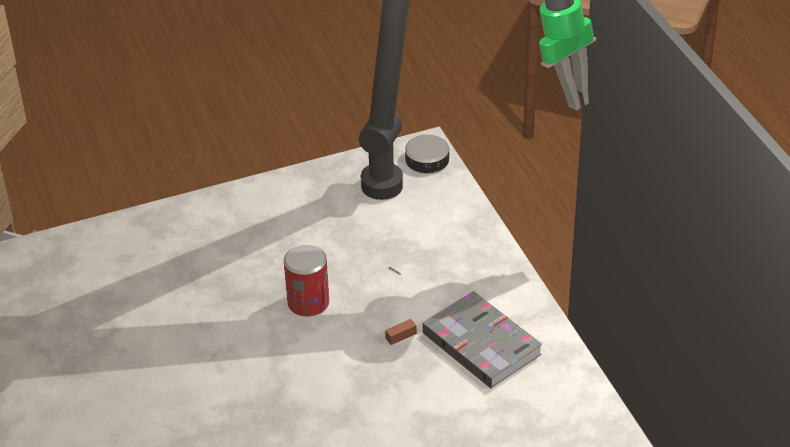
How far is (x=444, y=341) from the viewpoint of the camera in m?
2.813

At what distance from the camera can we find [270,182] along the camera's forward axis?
10.405 ft

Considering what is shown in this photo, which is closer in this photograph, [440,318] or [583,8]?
[440,318]

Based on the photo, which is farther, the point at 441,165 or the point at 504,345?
the point at 441,165

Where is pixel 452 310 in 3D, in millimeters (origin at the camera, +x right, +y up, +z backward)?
(99, -151, -2866)

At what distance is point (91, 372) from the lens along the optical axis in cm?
280.8

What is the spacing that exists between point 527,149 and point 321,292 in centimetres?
161.5

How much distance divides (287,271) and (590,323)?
107.1 centimetres

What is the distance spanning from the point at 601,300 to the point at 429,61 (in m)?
1.292

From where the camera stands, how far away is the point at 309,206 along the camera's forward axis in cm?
311.7

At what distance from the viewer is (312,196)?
3.137m

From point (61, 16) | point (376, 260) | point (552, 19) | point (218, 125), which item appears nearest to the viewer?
point (552, 19)

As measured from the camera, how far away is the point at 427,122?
4.474 m

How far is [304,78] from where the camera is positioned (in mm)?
4632

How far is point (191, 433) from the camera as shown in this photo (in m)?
2.703

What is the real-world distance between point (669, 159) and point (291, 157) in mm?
1506

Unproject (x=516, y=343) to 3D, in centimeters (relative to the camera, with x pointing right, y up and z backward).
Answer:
(20.6, -20.3, -280.5)

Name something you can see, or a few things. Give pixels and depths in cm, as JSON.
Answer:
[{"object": "can", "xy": [427, 154], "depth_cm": 316.9}, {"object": "block", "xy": [401, 331], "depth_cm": 283.6}]
